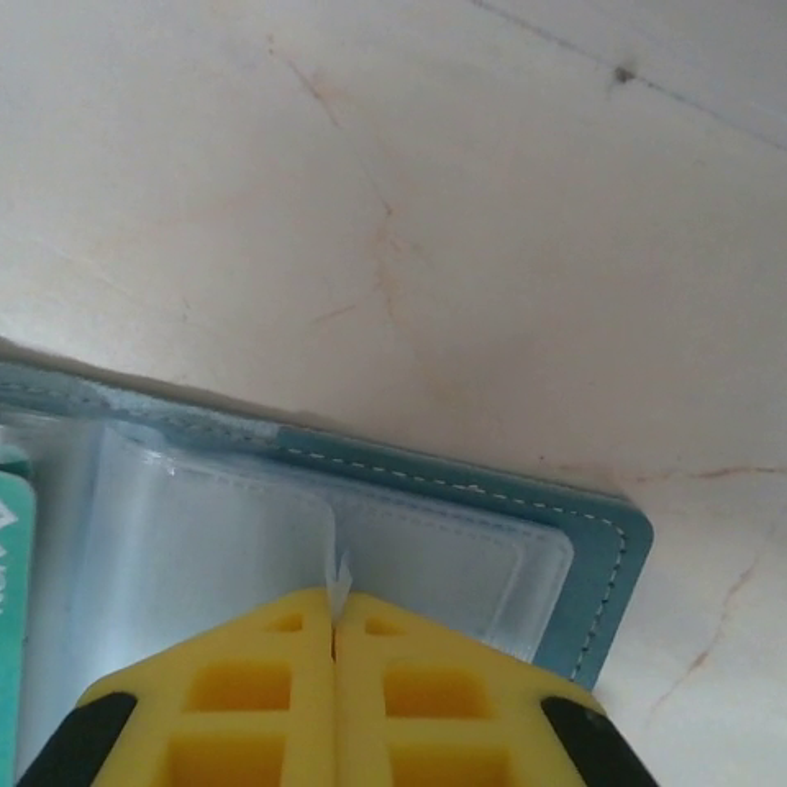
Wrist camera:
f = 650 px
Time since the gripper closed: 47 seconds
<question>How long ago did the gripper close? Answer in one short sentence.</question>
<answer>The gripper closed 47 seconds ago.</answer>
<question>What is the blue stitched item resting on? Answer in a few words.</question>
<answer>a pale, marble-look surface</answer>
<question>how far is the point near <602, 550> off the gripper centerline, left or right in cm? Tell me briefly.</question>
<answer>Approximately 4.0 centimetres right.</answer>
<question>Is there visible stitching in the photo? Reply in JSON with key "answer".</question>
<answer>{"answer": "yes"}</answer>
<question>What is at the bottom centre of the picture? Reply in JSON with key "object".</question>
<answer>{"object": "yellow gripper fingers"}</answer>
